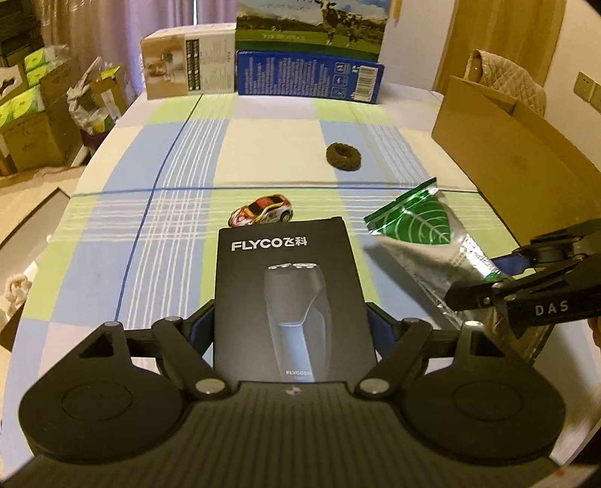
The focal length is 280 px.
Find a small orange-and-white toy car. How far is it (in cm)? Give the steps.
Pixel: (276, 207)
Edges: (232, 213), (291, 206)
Apparent size = sqrt((291 - 232)**2 + (213 - 206)**2) = 59 px
True size ~ 5.8 cm
Distance from the camera = focal length * true size / apparent size = 280 * 5.8 / 59 = 27.5 cm
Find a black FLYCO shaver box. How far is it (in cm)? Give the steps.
Pixel: (291, 315)
Edges: (215, 303), (364, 303)
Apparent size = 364 - 215 = 149 px
True size ~ 7.4 cm
Distance from the camera = focal length * true size / apparent size = 280 * 7.4 / 149 = 13.9 cm
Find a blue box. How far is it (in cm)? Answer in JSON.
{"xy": [263, 71], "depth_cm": 44.9}
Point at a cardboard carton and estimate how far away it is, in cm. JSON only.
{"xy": [510, 141], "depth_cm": 27.3}
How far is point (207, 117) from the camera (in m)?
0.41
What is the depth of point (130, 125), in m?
0.39
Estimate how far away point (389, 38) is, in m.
0.86
